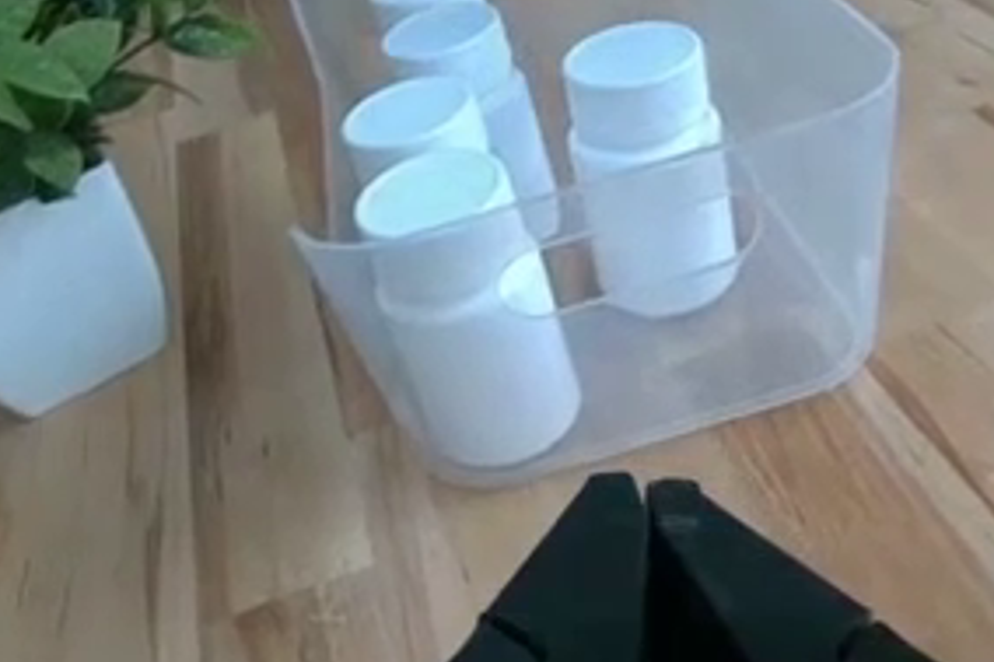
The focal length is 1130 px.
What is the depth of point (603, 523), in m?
0.09
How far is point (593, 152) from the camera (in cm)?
29.2
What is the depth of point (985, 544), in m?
0.24
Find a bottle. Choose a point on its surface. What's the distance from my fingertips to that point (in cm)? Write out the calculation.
Where the fingertips would meet: pixel (659, 516), depth ≈ 10.9 cm
Bottle: pixel (635, 71), depth ≈ 28.1 cm
Ahead = object depth − fingertip depth = 28.1 − 10.9 = 17.2 cm
Right of the fingertips ≈ 1.1 cm
Down from the fingertips ≈ -8.1 cm
Straight-line distance = √(ahead² + right² + down²) = √(17.2² + 1.1² + (-8.1)²) = 19.0 cm
